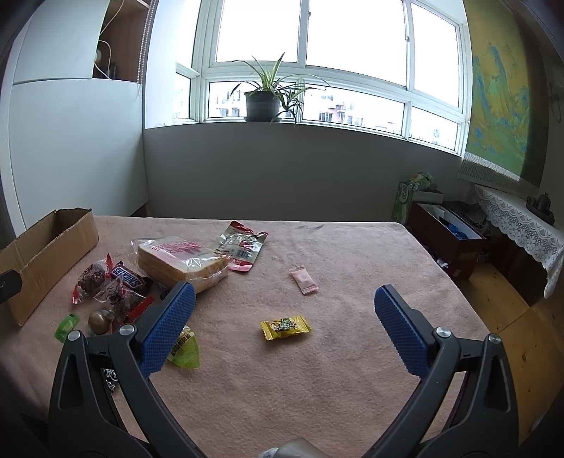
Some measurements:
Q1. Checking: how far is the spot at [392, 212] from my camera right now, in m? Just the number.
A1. 0.921

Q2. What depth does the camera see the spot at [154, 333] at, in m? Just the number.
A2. 0.063

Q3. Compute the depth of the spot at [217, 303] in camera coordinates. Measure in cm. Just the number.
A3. 23.5

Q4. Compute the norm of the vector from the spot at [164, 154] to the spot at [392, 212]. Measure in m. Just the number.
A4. 1.038

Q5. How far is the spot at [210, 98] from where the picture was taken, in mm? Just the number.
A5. 1358

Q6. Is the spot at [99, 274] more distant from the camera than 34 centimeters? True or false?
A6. false

